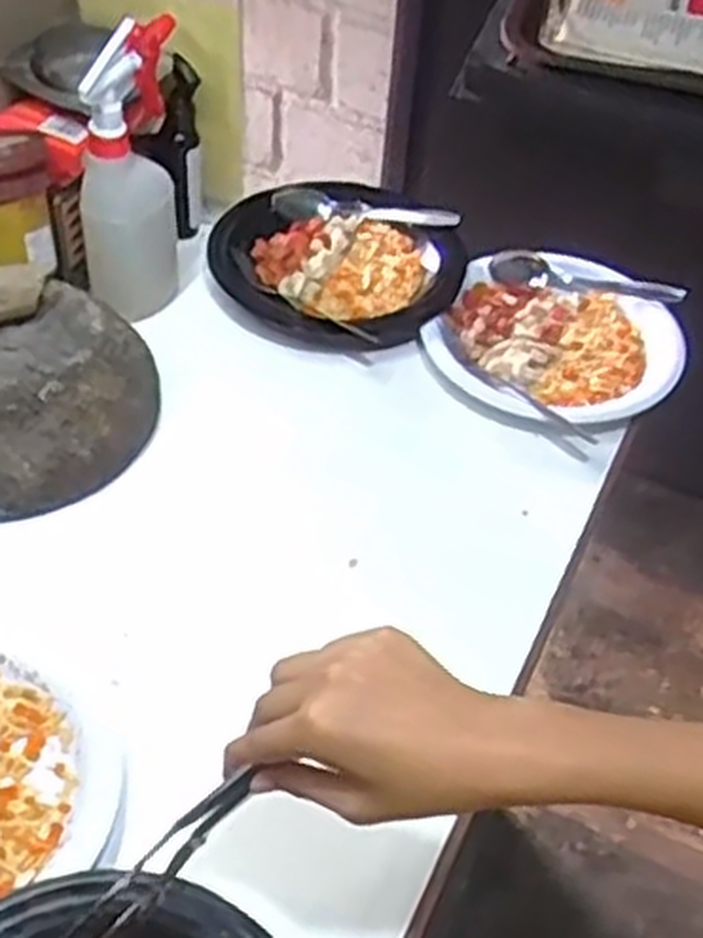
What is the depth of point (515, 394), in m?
0.925
